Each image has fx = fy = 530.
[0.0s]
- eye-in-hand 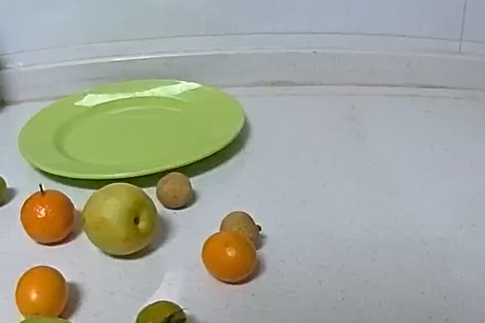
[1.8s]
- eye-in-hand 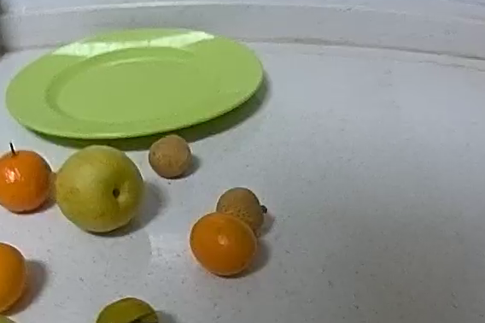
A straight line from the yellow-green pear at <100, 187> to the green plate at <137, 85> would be 0.21 metres long.
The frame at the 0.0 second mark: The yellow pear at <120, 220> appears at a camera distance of 0.34 metres.
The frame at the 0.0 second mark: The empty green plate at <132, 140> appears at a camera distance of 0.51 metres.
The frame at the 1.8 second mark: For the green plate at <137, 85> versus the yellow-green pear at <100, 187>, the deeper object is the green plate.
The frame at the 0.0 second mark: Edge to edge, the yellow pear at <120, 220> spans 0.05 metres.
